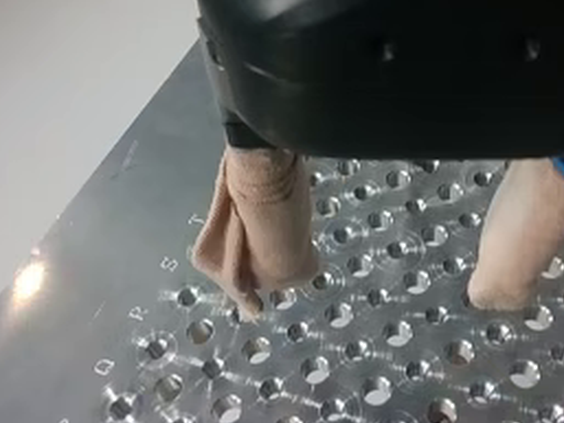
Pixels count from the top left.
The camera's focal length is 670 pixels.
the depth at the spot at pixel (378, 338)?
Roughly 8.2 inches from the viewpoint.
the depth at the spot at pixel (34, 55)?
Roughly 12.7 inches from the viewpoint.
the depth at the spot at pixel (55, 145)?
Roughly 11.2 inches from the viewpoint.
the depth at the spot at pixel (189, 23)?
Roughly 12.8 inches from the viewpoint.
the depth at the spot at pixel (446, 193)?
Roughly 9.4 inches from the viewpoint.
the depth at the spot at pixel (503, 419)?
Roughly 7.3 inches from the viewpoint.
